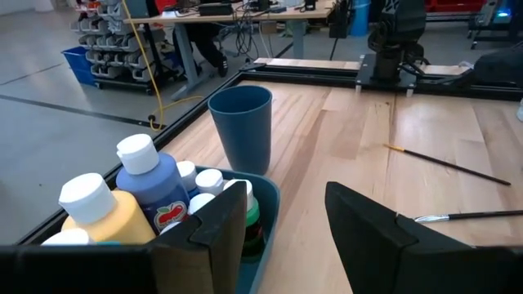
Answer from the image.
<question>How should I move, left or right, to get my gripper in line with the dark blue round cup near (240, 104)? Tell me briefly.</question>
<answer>That's left.</answer>
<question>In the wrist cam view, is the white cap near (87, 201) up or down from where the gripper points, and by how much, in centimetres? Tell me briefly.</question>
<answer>Approximately 3.1 cm down.</answer>
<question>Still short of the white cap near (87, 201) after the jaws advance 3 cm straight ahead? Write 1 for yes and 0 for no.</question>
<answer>1</answer>
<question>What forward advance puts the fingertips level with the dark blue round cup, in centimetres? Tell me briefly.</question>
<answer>29.3 cm.</answer>
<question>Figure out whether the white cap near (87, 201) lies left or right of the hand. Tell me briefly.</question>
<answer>The answer is left.</answer>
